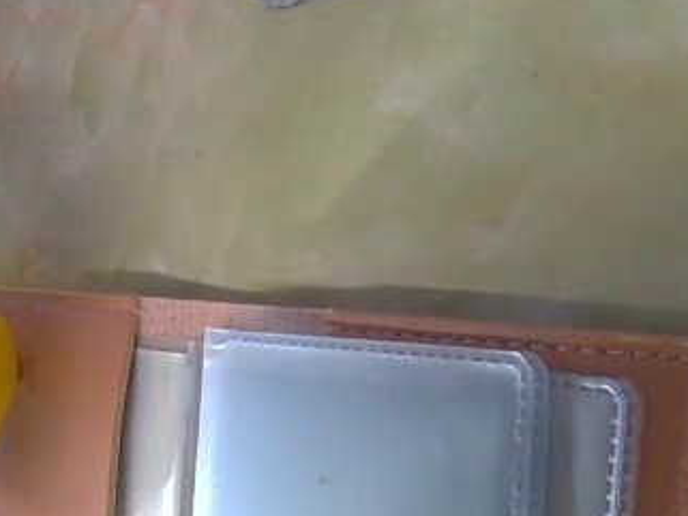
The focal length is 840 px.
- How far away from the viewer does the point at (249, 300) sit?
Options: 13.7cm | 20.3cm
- 13.7cm
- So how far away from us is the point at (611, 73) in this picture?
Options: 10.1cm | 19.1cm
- 10.1cm
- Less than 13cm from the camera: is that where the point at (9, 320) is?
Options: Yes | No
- No
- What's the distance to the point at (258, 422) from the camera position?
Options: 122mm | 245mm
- 122mm
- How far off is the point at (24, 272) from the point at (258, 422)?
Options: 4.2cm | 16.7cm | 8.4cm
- 8.4cm
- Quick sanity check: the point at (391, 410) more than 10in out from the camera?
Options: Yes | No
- No
